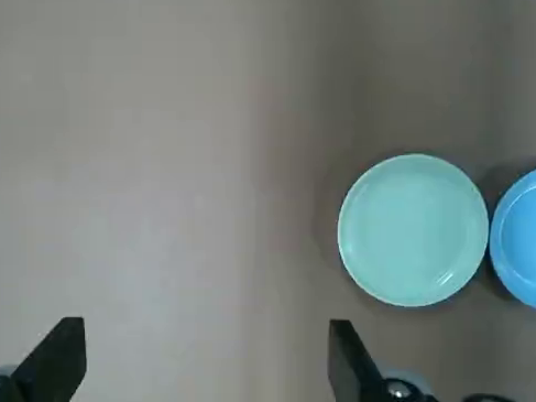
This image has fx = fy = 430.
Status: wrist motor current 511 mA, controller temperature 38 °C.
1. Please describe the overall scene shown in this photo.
The photo looks down on a plain, greyish-beige surface with soft shadows and reflected light. Two round dishes, one pale green and one blue, lie on the right side, with the blue one cut off by the edge of the picture. Black gripper fingers are visible along the bottom, and much of the left side of the surface is empty.
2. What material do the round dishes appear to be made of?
Apparently smooth plastic
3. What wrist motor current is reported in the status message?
The reported wrist motor current is 511 mA.
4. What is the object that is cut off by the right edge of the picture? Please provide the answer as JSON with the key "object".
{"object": "blue round dish"}
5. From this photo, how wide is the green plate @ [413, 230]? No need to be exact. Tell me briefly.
Width-wise, the green plate @ [413, 230] comes in at 20 cm.
